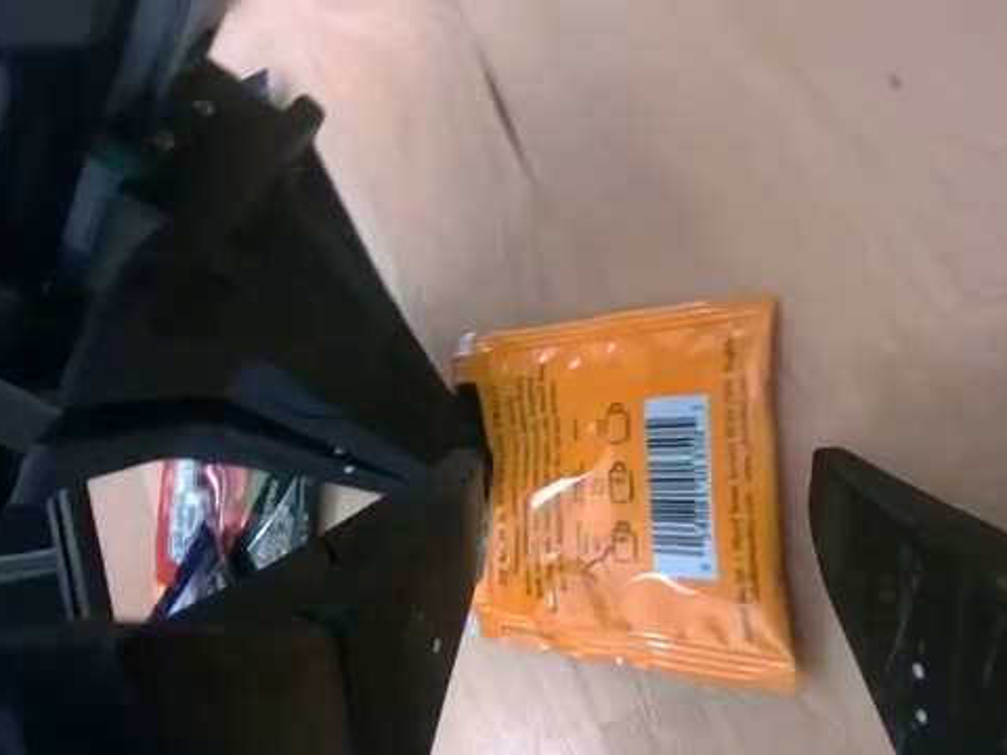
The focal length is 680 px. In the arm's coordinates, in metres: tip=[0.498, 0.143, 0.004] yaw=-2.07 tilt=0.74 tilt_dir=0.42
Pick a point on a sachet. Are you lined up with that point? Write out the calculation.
Sachet: pixel (636, 493)
Going straight down, the gripper lands at: (678, 487)
Gap right in the image ≈ -0.008 m
Gap up in the image ≈ -0.002 m
Image right, in the arm's axes = (cos(yaw), sin(yaw)) = (cos(-2.07), sin(-2.07)) = (-0.479, -0.878)
Image up, in the arm's axes = (-sin(yaw), cos(yaw)) = (0.878, -0.479)
Move = gap right × image right + gap up × image up = -0.008 × (-0.479, -0.878) + (-0.002) × (0.878, -0.479) = (0.002, 0.008) m
Target = tip + move = (0.498, 0.143) + (0.002, 0.008) = (0.500, 0.151) m
Distance to move = √(0.002² + 0.008²) = 0.008 m
Lined up (within 0.02 m)? 0.008 < 0.02, so yes
